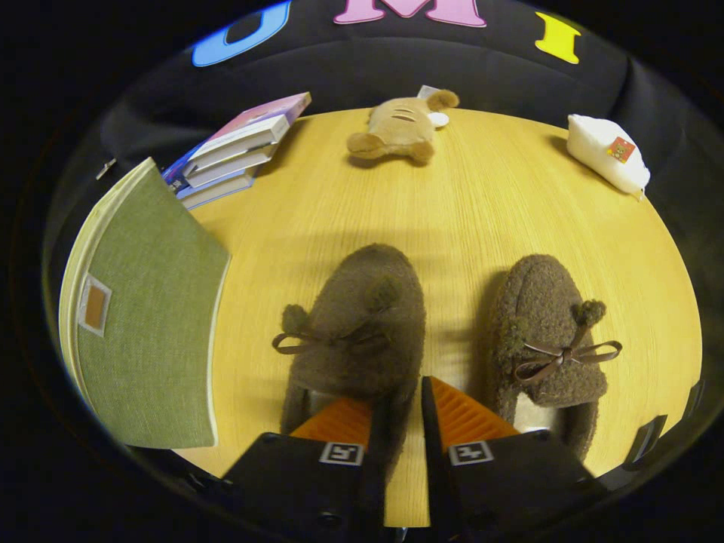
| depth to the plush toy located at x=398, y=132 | 0.282 m. |
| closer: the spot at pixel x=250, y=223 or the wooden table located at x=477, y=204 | The wooden table located at x=477, y=204. |
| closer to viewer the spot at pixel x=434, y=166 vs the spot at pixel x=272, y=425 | The spot at pixel x=272, y=425. |
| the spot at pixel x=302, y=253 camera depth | 0.269 m. |
